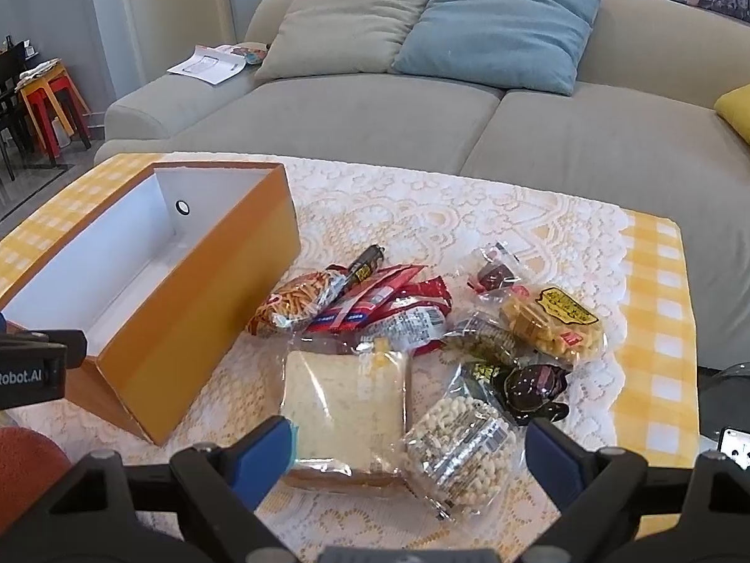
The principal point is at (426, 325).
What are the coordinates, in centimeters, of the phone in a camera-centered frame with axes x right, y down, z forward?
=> (40.1, 16.4, 44.7)
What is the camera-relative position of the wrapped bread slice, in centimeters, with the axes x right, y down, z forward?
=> (-4.9, 7.3, 34.3)
